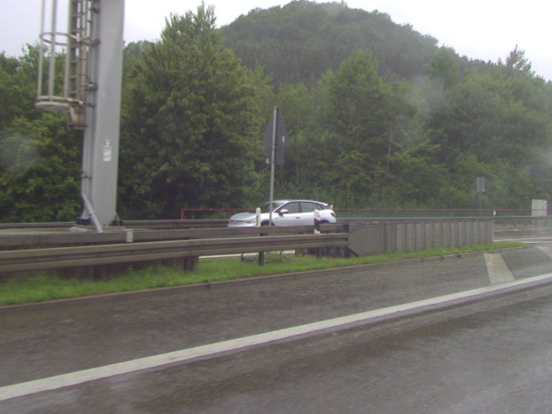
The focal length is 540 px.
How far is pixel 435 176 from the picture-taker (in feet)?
153

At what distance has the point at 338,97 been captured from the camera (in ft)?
173

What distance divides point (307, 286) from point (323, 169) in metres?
42.8

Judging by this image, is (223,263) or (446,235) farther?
(446,235)

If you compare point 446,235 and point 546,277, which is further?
point 446,235

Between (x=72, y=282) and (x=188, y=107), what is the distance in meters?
17.2

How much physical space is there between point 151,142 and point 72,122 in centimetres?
1505

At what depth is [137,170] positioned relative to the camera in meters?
24.9

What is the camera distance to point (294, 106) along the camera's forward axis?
53138mm

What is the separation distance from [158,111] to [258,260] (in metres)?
14.3

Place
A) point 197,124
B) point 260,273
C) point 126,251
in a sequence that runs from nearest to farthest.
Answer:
point 126,251, point 260,273, point 197,124

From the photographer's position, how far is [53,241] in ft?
27.2

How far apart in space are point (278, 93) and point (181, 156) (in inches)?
1216

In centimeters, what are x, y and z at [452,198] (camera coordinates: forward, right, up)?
(4475, 1425, 70)

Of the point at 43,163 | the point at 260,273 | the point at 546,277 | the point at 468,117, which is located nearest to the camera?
the point at 260,273

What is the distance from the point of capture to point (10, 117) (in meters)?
26.6

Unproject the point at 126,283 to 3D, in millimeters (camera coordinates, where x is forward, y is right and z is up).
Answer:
(8602, -2425, -1201)

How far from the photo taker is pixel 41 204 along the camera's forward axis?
884 inches

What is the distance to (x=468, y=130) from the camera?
49.9m

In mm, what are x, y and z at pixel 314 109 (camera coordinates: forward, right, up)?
(52489, 3720, 9098)

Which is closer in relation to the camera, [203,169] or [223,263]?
[223,263]

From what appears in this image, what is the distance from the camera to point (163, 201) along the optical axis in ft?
83.4

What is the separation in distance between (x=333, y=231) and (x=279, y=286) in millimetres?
3571
